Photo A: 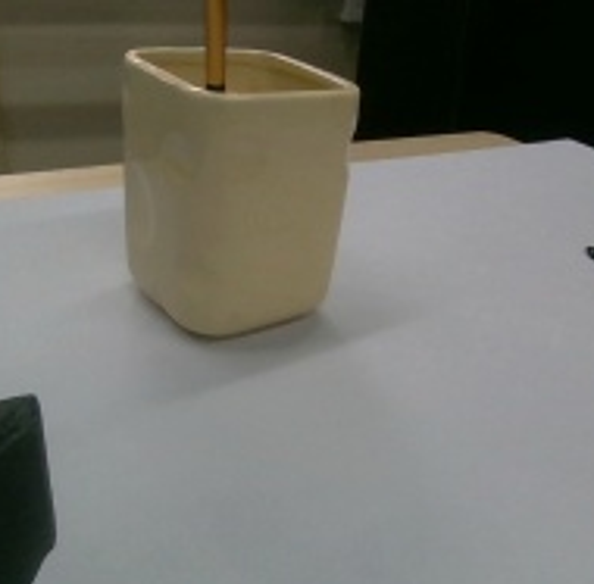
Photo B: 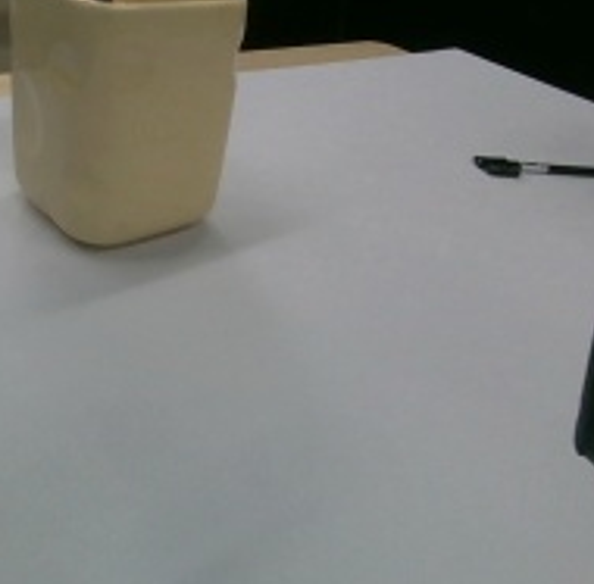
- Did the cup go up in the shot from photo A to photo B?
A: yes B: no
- A: yes
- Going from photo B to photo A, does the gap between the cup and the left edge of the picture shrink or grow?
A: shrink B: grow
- B: grow
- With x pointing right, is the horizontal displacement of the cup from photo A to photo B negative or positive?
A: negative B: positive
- A: negative
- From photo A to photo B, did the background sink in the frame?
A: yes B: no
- B: no
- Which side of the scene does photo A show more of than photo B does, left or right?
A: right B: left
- B: left
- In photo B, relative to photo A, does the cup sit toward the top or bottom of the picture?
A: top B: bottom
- A: top
